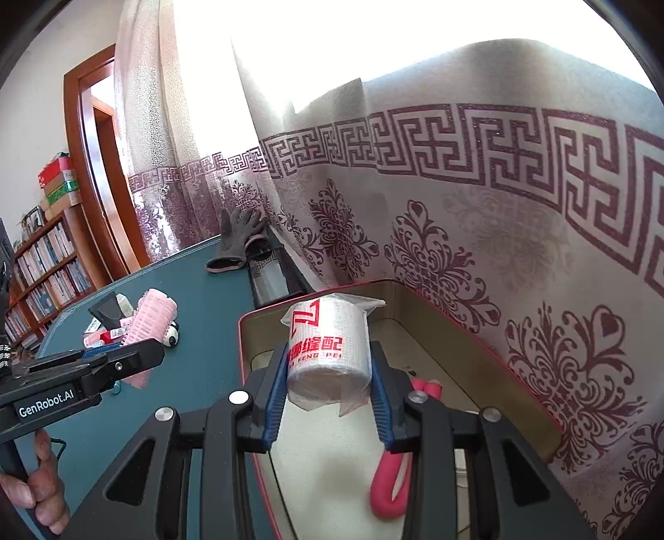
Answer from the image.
**What depth would a depth sensor at the camera report for the spot at pixel [171, 287]?
A. 9.5 inches
B. 18.3 inches**
B.

**Seen from the camera, which is farther off, the spot at pixel [252, 196] or the spot at pixel [314, 430]?
A. the spot at pixel [252, 196]
B. the spot at pixel [314, 430]**
A.

**Is the spot at pixel [444, 255] more than 10 inches from where the picture was taken?
A. No
B. Yes**
A.

**Which has more distance from the camera: the spot at pixel [328, 276] or the spot at pixel [350, 222]?
A. the spot at pixel [350, 222]
B. the spot at pixel [328, 276]**
B.

**How much distance separates the camera from the spot at pixel [460, 371]?
A. 4.7 inches
B. 8.0 inches**
B.

**Between the spot at pixel [350, 222] and the spot at pixel [328, 276], how far is it?
A. 3.4 inches
B. 6.5 inches**
A.

**Estimate the distance that separates the spot at pixel [460, 371] and the spot at pixel [171, 287].
A. 36.3 inches
B. 63.6 inches
C. 20.7 inches
D. 111.4 inches**
C.

